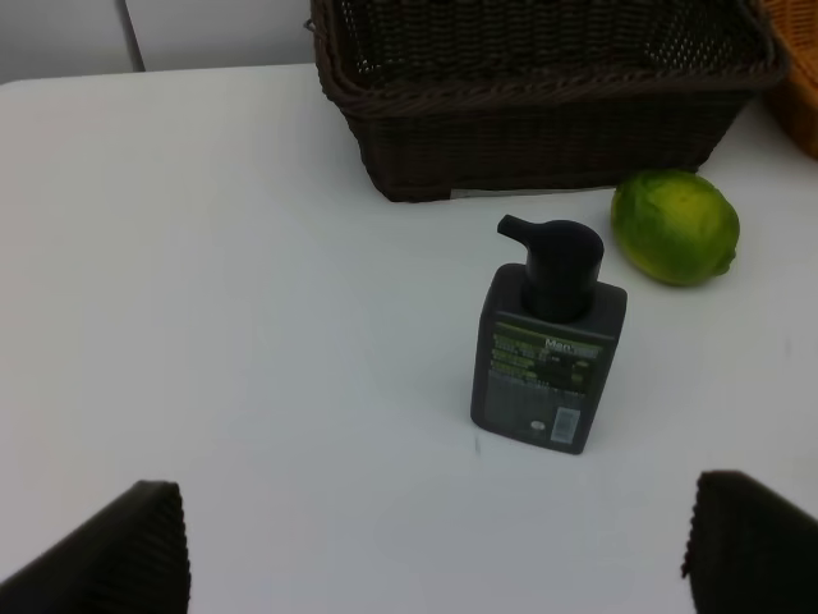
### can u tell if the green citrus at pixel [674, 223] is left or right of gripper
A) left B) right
B)

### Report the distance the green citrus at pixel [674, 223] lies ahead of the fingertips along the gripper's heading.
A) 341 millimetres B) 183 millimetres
A)

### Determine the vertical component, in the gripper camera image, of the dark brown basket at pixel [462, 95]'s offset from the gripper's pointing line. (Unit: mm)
14 millimetres up

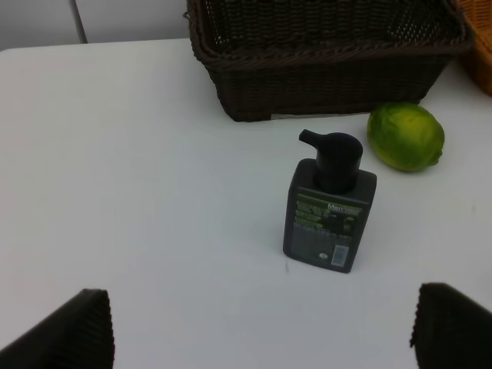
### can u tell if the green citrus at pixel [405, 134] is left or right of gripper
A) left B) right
B)

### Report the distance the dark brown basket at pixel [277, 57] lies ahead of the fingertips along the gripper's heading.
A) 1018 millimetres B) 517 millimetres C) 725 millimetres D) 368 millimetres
D)

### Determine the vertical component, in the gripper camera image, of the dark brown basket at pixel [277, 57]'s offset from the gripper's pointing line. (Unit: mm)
14 millimetres up

